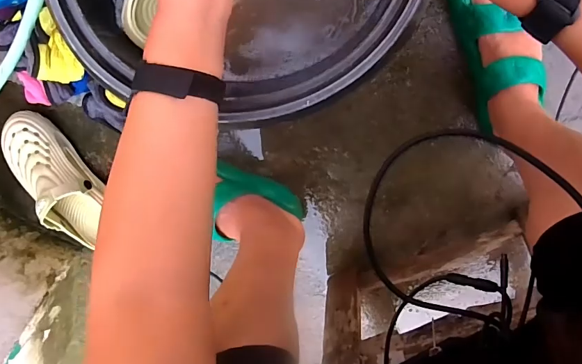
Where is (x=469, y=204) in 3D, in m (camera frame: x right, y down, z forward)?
(0.298, 0.035, 0.672)

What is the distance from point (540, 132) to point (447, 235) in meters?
0.349

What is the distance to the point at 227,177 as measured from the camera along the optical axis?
63.1 cm

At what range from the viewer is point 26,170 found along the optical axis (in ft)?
1.964

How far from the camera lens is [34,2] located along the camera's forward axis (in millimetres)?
412

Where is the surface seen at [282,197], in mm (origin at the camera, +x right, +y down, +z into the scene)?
(-13, 26, 689)

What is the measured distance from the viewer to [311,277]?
2.521ft

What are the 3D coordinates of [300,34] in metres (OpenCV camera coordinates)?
(0.010, -0.159, 0.441)

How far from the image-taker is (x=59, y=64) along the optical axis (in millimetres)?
450

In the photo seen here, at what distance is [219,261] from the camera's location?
74.3 cm

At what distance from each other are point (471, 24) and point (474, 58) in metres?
0.057

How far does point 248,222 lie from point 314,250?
0.665 ft

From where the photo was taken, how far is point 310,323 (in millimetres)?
813

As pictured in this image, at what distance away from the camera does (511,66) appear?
473 mm

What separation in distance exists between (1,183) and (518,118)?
2.851 ft

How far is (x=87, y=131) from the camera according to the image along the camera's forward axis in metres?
0.640
